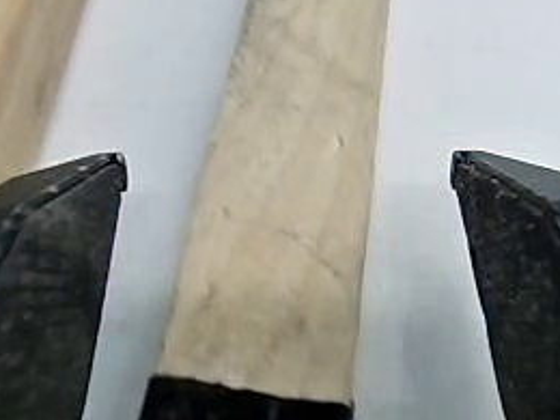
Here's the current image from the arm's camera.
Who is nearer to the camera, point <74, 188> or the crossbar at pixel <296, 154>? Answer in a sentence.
Of point <74, 188> and the crossbar at pixel <296, 154>, the one in front from the camera's view is point <74, 188>.
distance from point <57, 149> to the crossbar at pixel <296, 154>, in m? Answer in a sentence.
A straight line from point <57, 149> to the crossbar at pixel <296, 154> would be 0.05m long.
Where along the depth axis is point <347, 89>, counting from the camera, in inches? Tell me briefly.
Point <347, 89> has a depth from the camera of 4in.
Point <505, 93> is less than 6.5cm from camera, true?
no
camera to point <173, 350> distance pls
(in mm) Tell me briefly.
The depth of point <173, 350> is 91mm.
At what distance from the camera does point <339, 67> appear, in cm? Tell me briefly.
Looking through the camera, point <339, 67> is about 11cm away.
